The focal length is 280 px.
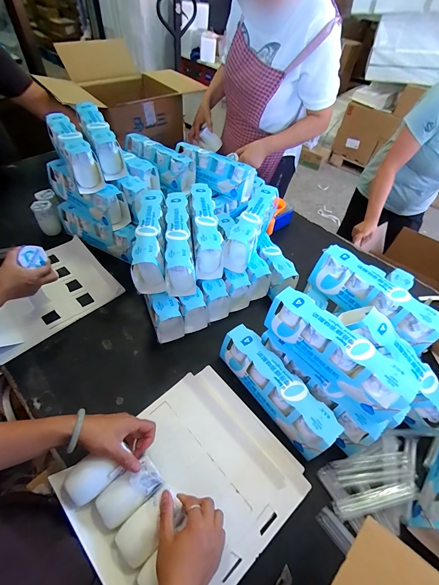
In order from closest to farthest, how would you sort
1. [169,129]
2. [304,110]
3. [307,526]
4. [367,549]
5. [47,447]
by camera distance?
[367,549] < [47,447] < [307,526] < [304,110] < [169,129]

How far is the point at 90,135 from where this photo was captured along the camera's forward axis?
0.716 m

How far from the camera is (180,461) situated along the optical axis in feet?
1.675

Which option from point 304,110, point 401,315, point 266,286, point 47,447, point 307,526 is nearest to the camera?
point 47,447

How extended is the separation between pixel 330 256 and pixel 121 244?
1.764 feet

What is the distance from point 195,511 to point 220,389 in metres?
0.213

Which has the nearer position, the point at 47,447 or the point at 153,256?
the point at 47,447

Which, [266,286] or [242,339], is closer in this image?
[242,339]

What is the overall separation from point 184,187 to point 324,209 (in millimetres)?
1799

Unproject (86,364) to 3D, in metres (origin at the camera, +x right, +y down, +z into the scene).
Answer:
(-0.296, 0.160, 0.623)

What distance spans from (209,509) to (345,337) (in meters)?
0.352

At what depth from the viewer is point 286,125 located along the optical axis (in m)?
1.045

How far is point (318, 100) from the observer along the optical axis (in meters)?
0.945

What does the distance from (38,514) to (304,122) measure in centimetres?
123.3

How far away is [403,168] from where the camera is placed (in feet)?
3.422

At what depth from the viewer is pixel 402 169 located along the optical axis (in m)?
1.049

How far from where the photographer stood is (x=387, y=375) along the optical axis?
17.86 inches

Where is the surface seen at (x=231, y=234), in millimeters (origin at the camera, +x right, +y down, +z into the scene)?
(27, -131, 637)

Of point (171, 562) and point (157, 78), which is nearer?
point (171, 562)

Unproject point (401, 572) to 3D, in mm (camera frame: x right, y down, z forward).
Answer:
(208, 320, 320)

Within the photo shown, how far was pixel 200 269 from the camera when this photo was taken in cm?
68.1

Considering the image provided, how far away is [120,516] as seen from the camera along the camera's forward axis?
0.425 metres

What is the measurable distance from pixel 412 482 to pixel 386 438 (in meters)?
0.078
